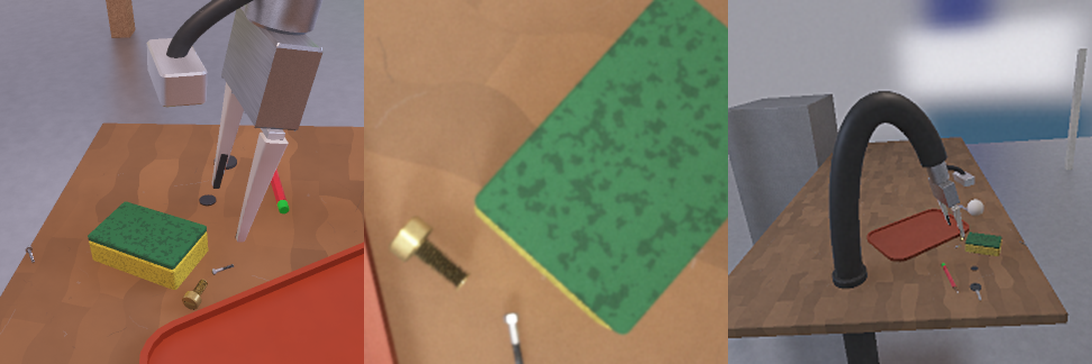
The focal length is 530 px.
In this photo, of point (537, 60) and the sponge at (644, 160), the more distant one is point (537, 60).
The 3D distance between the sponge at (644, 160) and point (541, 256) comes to 0.043 meters.
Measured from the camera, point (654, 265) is 0.164 meters away.
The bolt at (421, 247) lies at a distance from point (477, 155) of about 0.040 meters.
